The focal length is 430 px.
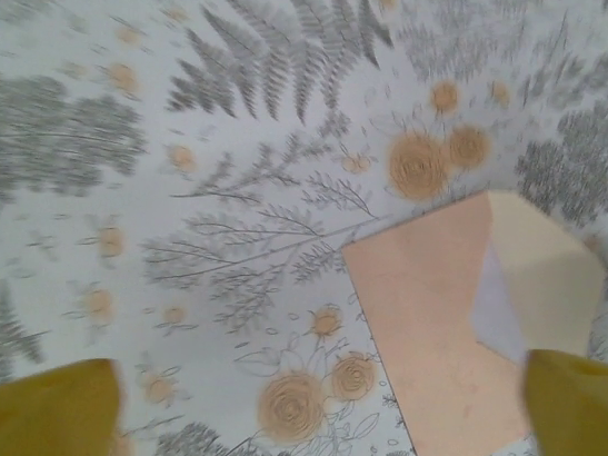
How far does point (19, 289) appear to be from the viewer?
0.773 feet

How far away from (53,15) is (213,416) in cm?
25.1

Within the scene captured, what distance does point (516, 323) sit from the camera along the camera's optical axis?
0.973ft

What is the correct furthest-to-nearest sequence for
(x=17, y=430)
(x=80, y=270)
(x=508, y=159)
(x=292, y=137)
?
(x=508, y=159) > (x=292, y=137) > (x=80, y=270) > (x=17, y=430)

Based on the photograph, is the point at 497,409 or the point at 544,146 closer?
the point at 497,409

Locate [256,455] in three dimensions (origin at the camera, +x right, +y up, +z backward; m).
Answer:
(-0.028, -0.133, -0.255)

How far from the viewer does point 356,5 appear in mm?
291

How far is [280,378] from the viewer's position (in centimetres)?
26.1

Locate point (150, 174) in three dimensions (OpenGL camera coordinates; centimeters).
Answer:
(-9.0, 3.2, -25.4)

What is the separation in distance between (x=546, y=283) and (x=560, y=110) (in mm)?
130

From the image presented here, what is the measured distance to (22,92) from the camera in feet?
0.80

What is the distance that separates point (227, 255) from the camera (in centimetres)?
26.0

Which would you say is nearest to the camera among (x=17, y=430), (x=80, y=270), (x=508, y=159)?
(x=17, y=430)

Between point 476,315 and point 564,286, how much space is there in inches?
2.97

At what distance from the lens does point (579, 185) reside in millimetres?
318

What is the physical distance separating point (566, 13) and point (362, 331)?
29.2 centimetres

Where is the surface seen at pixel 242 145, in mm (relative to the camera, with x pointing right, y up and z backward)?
(-38, 51, -267)

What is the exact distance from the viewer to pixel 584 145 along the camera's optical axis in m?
0.32

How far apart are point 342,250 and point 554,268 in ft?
0.52

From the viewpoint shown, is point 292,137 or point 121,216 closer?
point 121,216

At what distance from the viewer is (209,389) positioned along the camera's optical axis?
25.2 centimetres

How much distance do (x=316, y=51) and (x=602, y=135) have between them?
231mm

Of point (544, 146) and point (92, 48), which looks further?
point (544, 146)
